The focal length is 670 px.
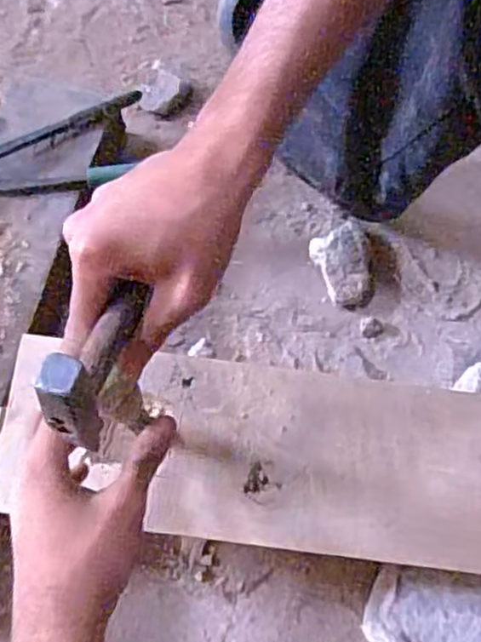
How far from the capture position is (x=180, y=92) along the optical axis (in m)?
0.759

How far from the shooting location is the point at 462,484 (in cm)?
54.9

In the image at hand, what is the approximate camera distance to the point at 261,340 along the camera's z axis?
70.6 centimetres

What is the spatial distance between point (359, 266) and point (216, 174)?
15.92 inches

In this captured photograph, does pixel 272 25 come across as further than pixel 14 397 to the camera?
No

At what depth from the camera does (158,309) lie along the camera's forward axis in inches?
13.49

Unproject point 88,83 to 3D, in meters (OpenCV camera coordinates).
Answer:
(-0.182, -0.285, 0.787)

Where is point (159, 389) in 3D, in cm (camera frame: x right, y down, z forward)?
(-6.5, 5.4, 54.5)

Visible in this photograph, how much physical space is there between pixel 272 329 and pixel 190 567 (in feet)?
0.795

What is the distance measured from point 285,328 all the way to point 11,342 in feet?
0.898

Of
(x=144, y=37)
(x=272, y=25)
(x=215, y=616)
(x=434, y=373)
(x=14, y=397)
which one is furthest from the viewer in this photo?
(x=144, y=37)

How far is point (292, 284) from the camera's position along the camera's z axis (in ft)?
2.375

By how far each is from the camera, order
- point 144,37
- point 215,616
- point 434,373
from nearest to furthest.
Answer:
point 215,616, point 434,373, point 144,37

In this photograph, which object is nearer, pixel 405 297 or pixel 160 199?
pixel 160 199

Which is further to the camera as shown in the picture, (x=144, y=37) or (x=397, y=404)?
(x=144, y=37)

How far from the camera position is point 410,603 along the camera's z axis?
569 millimetres

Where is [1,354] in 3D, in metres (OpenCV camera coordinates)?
(-0.218, 0.030, 0.616)

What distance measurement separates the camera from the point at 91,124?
69.1 cm

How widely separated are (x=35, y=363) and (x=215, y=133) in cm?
29.3

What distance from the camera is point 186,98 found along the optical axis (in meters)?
0.765

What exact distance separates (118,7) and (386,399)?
60.2cm

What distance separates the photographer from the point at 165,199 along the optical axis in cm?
32.8

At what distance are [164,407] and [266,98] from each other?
292 millimetres
